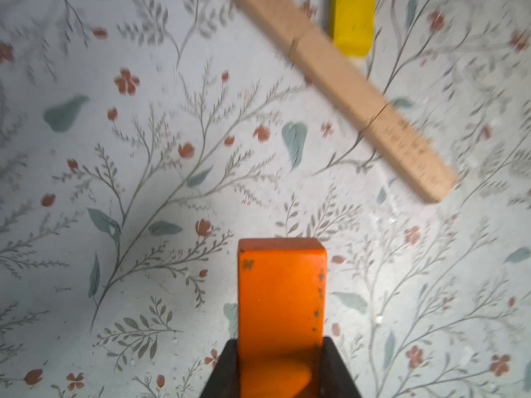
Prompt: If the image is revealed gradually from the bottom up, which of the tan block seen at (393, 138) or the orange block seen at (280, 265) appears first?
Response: the orange block

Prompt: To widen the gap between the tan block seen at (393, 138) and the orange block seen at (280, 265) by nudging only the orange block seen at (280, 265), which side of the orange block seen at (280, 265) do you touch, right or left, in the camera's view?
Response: right

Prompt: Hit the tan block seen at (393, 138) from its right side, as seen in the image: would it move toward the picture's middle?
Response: yes

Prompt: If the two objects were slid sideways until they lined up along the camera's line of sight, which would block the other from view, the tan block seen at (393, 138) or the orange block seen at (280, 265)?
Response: the orange block

